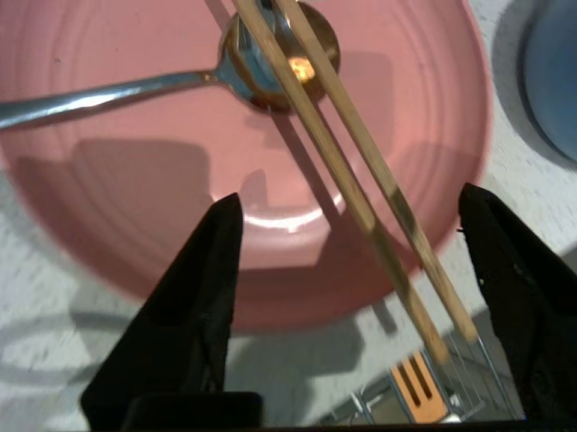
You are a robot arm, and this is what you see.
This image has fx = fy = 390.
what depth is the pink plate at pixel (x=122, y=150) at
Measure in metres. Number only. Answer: 0.17
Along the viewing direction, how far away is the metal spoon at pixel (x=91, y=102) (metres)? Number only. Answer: 0.17
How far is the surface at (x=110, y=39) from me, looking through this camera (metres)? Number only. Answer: 0.18
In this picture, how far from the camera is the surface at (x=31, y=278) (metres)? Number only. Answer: 0.17
